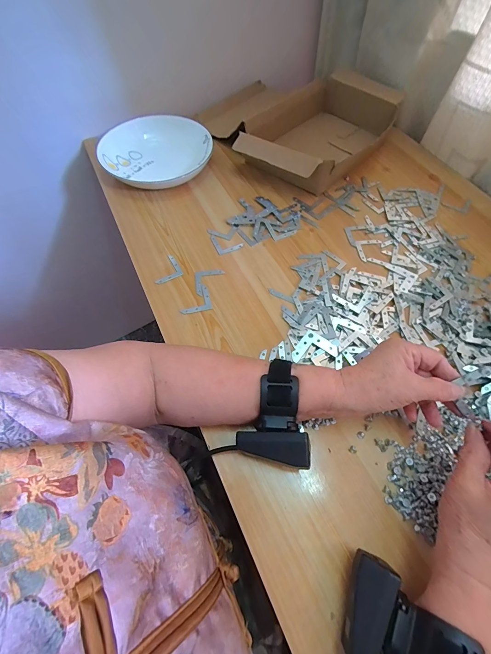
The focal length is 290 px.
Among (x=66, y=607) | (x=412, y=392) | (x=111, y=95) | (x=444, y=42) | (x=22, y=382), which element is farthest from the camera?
(x=444, y=42)

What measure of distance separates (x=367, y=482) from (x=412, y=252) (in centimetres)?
34.0

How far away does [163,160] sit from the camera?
2.003 ft

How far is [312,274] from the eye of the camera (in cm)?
42.7

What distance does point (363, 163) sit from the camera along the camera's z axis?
1.920 feet

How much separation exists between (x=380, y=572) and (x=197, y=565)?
0.501ft

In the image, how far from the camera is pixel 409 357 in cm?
26.9

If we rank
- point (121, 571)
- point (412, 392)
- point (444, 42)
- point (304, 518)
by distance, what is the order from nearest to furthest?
point (121, 571) → point (412, 392) → point (304, 518) → point (444, 42)

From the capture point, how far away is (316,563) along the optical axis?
26.5 centimetres

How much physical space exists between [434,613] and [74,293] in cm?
73.3

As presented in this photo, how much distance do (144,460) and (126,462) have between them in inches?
0.54

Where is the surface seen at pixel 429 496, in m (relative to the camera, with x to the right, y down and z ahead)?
(0.179, 0.165, 0.286)

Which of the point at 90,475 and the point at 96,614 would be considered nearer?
the point at 96,614

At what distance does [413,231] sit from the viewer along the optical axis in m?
0.475

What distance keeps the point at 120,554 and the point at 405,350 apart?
0.261m

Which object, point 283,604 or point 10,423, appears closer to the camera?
point 10,423

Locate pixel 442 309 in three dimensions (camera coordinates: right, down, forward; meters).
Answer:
(0.263, -0.024, 0.394)

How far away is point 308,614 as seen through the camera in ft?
0.817

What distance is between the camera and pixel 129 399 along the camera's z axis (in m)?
0.255

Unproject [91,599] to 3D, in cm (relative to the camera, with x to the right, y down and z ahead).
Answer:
(-6.9, 12.2, 13.2)

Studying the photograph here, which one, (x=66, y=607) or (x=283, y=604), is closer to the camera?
(x=66, y=607)

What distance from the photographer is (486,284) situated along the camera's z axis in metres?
0.423
